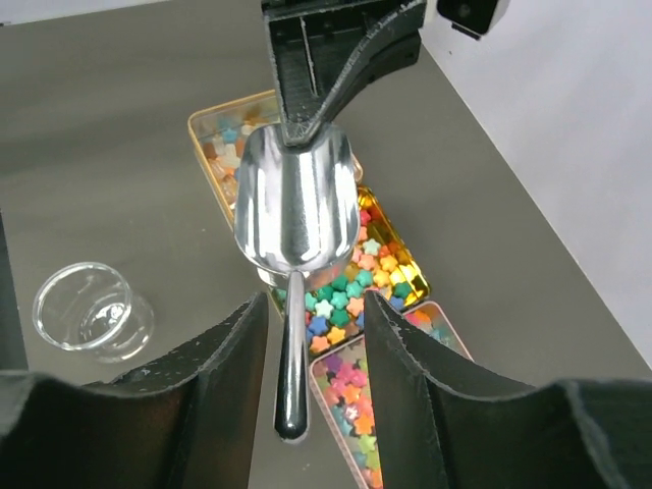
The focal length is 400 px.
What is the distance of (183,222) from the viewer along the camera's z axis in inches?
20.59

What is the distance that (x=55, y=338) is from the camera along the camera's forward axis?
378 mm

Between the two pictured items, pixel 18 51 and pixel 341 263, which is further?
pixel 18 51

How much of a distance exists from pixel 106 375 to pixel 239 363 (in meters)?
0.43

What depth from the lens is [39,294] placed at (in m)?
0.37

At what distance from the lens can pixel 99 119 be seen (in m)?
0.57

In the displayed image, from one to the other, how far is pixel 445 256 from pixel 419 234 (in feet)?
0.15

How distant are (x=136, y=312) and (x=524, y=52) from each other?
606 mm

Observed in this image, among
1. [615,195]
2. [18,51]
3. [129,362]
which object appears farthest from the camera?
[18,51]

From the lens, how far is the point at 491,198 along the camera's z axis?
0.60 m

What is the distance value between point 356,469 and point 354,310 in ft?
0.57

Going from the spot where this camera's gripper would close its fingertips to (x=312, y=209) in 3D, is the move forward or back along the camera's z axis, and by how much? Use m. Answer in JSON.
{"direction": "forward", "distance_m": 0.032}

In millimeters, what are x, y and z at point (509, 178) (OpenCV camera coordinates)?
(290, -109, 625)

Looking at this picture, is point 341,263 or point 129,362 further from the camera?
point 129,362

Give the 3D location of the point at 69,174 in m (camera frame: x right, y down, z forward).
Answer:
(-0.343, -0.098, 0.530)

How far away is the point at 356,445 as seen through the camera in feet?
1.43

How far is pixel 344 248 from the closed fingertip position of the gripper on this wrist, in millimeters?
33

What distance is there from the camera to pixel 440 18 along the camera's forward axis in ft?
2.20

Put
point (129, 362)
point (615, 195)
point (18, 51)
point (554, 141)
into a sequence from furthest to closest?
point (18, 51)
point (554, 141)
point (615, 195)
point (129, 362)

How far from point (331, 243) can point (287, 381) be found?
0.07 meters

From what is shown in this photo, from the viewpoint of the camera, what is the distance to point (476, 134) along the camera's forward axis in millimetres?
653

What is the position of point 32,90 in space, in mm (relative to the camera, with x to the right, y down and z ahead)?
(-429, -231, 576)

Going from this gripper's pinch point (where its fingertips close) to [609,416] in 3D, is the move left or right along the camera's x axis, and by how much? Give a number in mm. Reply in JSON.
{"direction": "right", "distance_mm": 27}

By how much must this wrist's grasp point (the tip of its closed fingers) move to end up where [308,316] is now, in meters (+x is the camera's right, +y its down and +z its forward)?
(-0.018, 0.062, 0.333)

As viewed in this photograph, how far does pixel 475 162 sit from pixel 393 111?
0.15 m

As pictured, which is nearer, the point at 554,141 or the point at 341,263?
the point at 341,263

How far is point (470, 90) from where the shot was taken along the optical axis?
0.66 meters
